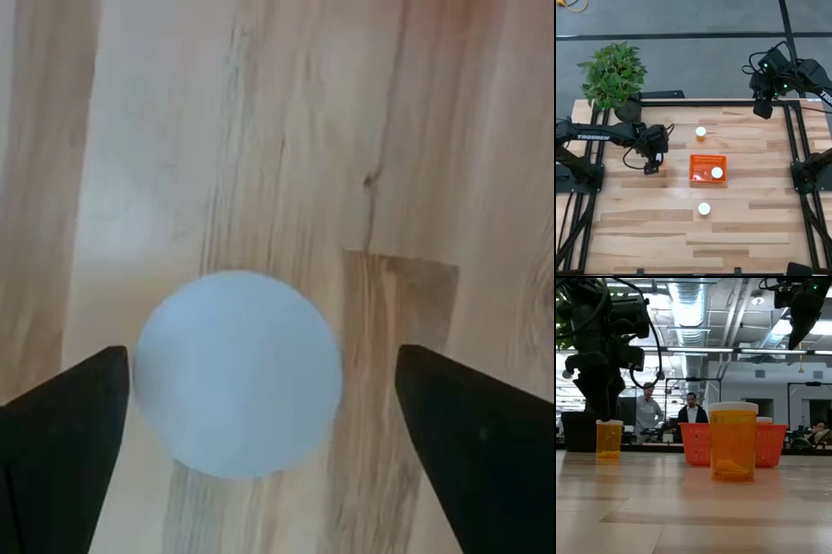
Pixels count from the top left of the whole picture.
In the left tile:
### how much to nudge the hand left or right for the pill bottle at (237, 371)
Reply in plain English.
Roughly 7 millimeters left for the pill bottle at (237, 371).

